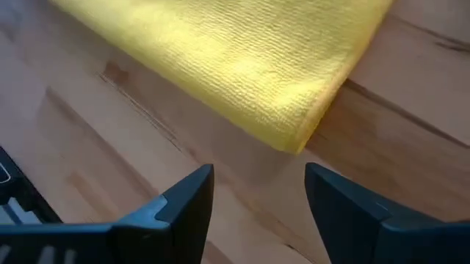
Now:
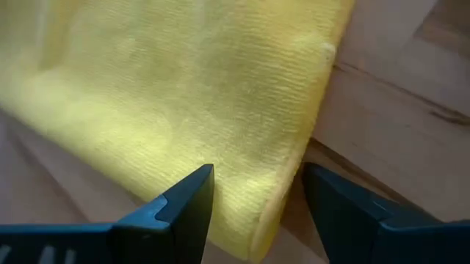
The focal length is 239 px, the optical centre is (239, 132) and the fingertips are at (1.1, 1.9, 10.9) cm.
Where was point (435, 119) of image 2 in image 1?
[438, 48]
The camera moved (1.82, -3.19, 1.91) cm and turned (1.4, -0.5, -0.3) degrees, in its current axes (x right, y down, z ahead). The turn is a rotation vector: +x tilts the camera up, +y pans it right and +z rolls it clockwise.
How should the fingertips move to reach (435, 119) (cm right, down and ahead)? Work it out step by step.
Same point in image 1: (438, 48)
Lens distortion: small
Corrected for the turn = (438, 48) rotated by (-1.4, 0.5, 0.3) degrees = (440, 55)
Parallax in y = 55 - 119 = -64 px
Pixels from centre = 55 - 132 = -77 px
Depth = (focal length × move down - pixels from centre × move ahead) / parallax = (239 × (-3.19) - (-77) × 1.91) / (-64) = (-762.41 - (-147.07)) / (-64) = -615.34 / (-64) = 9.6 cm
Right of the camera = (x - centre x) × depth / focal length = (435 - 239) × 9.6 / 239 = 7.9 cm
Down from the camera = (y - centre y) × depth / focal length = (119 - 132) × 9.6 / 239 = -0.5 cm
From the fingertips = (right, down, depth) - fingertips = (7.9, -0.5, 9.6) - (1.1, 1.9, 10.9) = (6.8, -2.4, -1.3) cm
Would closing now pinch that exact spot? no
